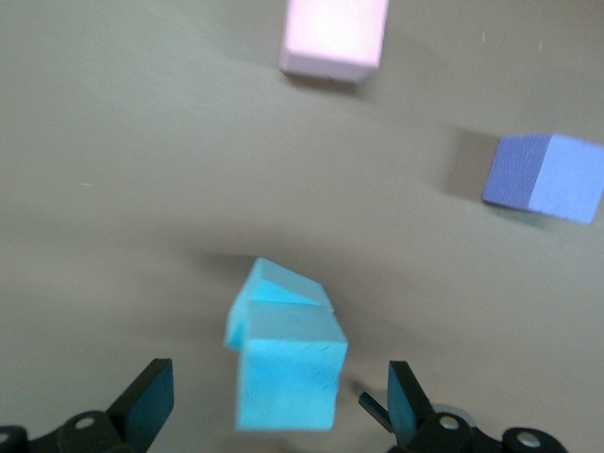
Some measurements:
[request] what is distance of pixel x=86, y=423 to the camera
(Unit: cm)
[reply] 10.2 cm
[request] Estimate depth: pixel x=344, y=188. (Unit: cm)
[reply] 32.3 cm
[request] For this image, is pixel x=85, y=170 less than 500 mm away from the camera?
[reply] Yes
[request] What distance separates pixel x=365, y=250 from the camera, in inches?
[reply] 13.3 in
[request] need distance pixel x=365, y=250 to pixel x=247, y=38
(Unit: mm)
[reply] 205 mm
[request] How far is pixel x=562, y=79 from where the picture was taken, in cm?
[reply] 33.0 cm
